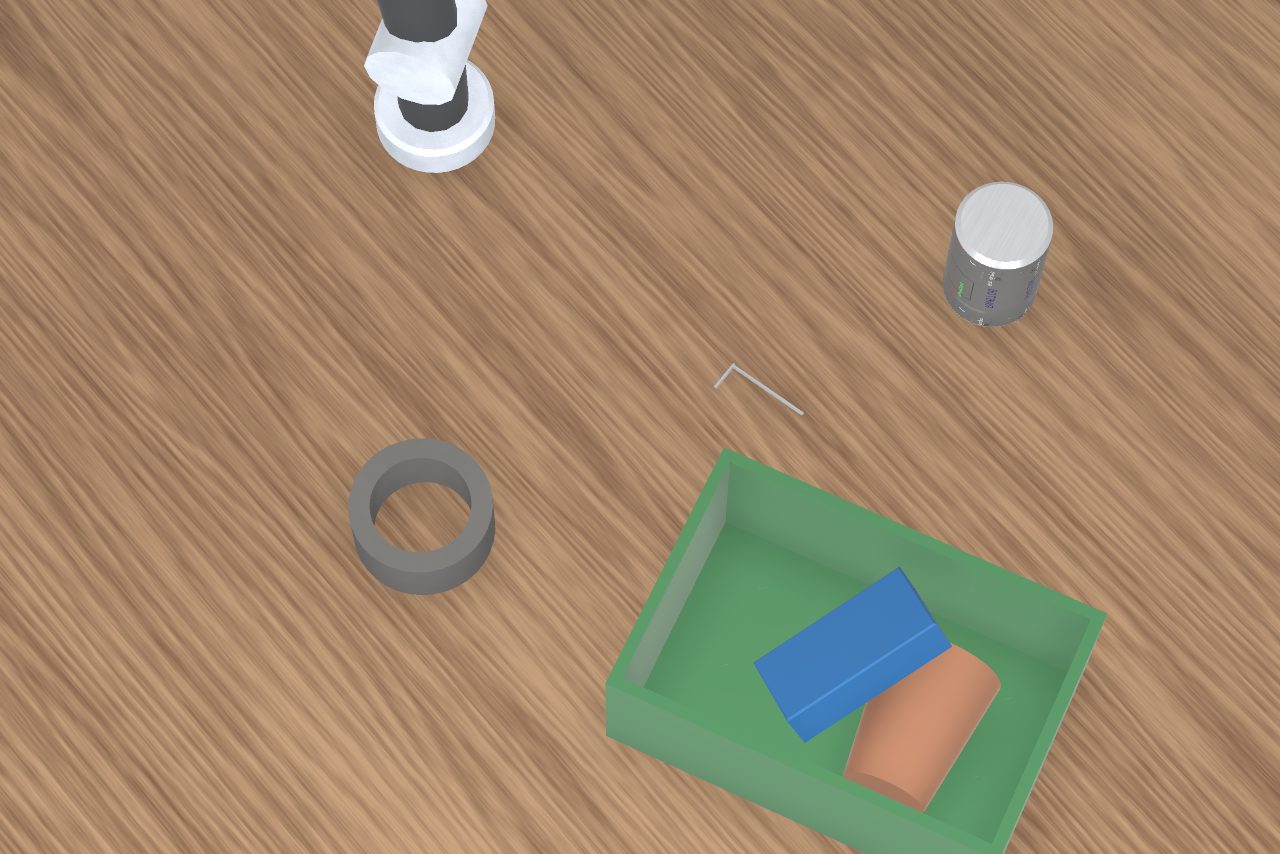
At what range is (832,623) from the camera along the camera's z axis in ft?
7.43

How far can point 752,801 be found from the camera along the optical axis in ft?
7.59

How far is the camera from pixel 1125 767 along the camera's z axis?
7.634 feet

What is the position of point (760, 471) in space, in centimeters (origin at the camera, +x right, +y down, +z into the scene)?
(8.7, 3.2, 228.9)

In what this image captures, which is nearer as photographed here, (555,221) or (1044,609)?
(1044,609)

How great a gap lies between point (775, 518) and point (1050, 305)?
0.30m

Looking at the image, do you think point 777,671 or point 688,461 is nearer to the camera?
point 777,671

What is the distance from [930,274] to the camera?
248.6 cm

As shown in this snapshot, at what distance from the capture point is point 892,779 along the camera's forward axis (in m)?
2.24

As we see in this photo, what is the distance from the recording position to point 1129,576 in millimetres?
2386

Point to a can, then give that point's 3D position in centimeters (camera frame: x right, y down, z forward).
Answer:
(997, 253), at (26.8, -13.0, 237.1)

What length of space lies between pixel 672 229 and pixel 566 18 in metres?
0.21

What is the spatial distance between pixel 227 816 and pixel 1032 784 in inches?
23.06

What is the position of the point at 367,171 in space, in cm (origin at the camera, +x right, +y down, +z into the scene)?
(-21.7, -20.4, 252.1)

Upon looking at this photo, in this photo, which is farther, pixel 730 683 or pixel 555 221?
pixel 555 221

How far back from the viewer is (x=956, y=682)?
226.1 cm

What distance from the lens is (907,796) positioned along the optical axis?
2.25 metres

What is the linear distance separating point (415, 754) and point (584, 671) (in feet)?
0.46
